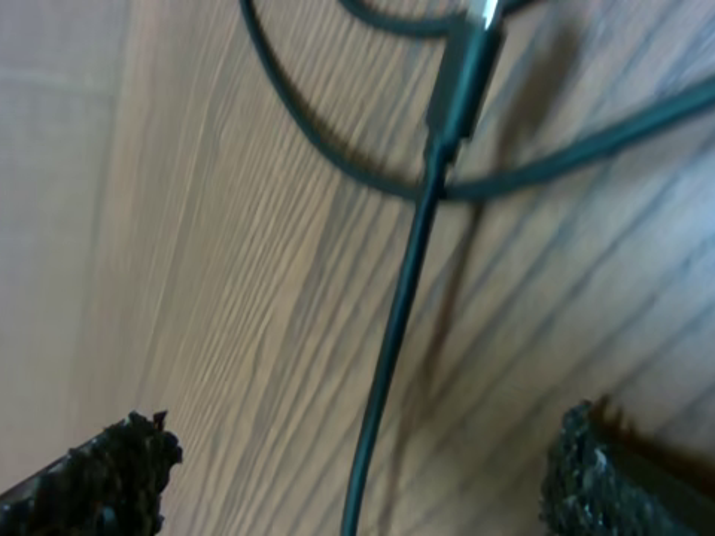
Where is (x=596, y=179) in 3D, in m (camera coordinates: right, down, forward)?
(0.045, -0.017, 0.090)

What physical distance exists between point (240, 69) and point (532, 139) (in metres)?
0.14

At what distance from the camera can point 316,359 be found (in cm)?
16.5

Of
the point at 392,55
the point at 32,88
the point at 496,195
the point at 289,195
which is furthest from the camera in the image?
the point at 32,88

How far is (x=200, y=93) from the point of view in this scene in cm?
22.8

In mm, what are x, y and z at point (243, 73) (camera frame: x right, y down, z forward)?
(-46, -78, 195)

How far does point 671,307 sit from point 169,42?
0.876ft

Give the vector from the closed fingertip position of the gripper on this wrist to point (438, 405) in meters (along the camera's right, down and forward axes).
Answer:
(0.020, 0.001, 0.028)

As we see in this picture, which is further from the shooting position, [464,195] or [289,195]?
[289,195]

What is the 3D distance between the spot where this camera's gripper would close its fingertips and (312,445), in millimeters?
82

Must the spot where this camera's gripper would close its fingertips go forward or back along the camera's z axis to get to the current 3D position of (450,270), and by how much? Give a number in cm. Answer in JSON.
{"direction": "forward", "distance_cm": 2.3}

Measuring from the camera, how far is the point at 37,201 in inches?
15.20

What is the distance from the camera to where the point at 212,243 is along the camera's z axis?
22.6 cm

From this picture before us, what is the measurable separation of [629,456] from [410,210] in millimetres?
75

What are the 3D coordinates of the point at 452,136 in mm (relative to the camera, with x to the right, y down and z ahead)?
(18, -25, 90)

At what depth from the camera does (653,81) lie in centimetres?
8.1

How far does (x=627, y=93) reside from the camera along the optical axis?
85 mm

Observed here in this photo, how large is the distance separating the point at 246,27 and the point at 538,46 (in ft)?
0.42

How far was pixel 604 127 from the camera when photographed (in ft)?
0.29

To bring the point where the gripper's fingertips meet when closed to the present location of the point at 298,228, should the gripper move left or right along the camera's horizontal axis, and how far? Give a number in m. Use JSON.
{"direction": "left", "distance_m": 0.021}

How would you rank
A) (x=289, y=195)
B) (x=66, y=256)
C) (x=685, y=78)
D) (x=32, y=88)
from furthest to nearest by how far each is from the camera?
1. (x=66, y=256)
2. (x=32, y=88)
3. (x=289, y=195)
4. (x=685, y=78)

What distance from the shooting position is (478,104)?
8.7 cm

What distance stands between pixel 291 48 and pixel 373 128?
5.4cm

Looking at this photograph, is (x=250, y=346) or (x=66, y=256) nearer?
(x=250, y=346)

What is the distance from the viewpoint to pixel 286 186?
0.571 ft

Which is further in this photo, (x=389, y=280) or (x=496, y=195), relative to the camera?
(x=389, y=280)

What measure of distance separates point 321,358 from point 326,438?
0.03 meters
